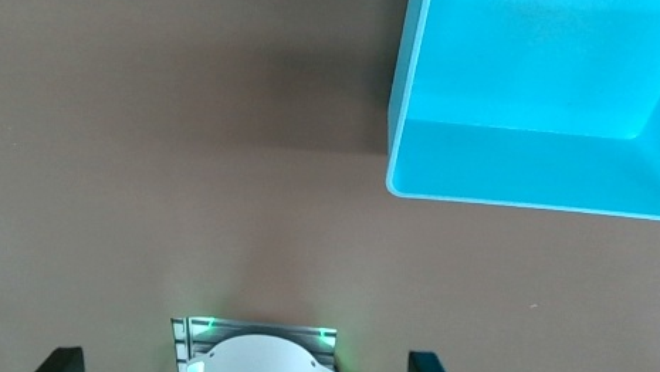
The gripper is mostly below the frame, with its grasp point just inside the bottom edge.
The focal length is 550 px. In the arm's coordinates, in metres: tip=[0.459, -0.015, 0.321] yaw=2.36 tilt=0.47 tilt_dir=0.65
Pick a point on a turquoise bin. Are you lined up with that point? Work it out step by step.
Turquoise bin: at (565, 78)
Spot straight below the gripper: (295, 18)
Gap right in the picture ≈ 0.220 m
Gap up in the picture ≈ -0.045 m
Picture right, in the arm's axes = (cos(yaw), sin(yaw)) = (cos(2.36), sin(2.36)) = (-0.710, 0.704)
Picture up, in the arm's axes = (-sin(yaw), cos(yaw)) = (-0.704, -0.710)
Move = gap right * picture right + gap up * picture up = 0.220 * (-0.710, 0.704) + (-0.045) * (-0.704, -0.710) = (-0.125, 0.187) m
Target = tip + move = (0.459, -0.015) + (-0.125, 0.187) = (0.334, 0.172) m
Length of the move = sqrt((-0.125)^2 + 0.187^2) = 0.225 m
Lined up (within 0.02 m)? 0.225 >= 0.02, so no
